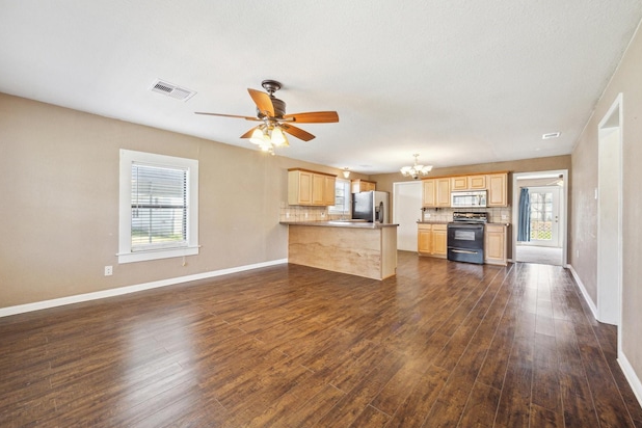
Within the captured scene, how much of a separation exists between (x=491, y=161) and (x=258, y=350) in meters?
6.75

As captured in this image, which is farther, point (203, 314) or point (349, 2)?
point (203, 314)

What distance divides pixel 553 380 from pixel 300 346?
1.85 metres

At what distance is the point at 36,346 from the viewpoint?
7.37 feet

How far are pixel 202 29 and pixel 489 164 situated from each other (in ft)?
22.9

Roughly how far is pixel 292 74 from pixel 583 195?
4.59m

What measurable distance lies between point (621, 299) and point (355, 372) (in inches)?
83.0

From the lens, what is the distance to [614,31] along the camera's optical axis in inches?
70.9

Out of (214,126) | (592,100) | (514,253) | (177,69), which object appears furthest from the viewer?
(514,253)

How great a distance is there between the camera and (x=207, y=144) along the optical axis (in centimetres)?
461

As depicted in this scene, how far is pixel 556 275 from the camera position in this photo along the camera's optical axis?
15.8 feet

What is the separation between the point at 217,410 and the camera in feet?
4.99

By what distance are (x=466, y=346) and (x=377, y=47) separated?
2.60m

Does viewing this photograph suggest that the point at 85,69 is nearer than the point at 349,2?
No

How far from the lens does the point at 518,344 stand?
2282 mm

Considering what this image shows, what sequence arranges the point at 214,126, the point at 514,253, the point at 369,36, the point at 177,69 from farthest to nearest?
the point at 514,253
the point at 214,126
the point at 177,69
the point at 369,36

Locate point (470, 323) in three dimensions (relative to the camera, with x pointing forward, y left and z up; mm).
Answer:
(2707, -1570, -1151)

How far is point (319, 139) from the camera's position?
15.1 ft

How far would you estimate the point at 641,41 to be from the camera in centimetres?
170

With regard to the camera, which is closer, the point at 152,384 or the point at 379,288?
the point at 152,384

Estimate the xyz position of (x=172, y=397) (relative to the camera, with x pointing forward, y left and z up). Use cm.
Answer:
(164, 93, -116)

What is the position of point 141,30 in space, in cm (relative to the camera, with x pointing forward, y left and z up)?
(186, 129, 132)

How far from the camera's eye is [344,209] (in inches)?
312
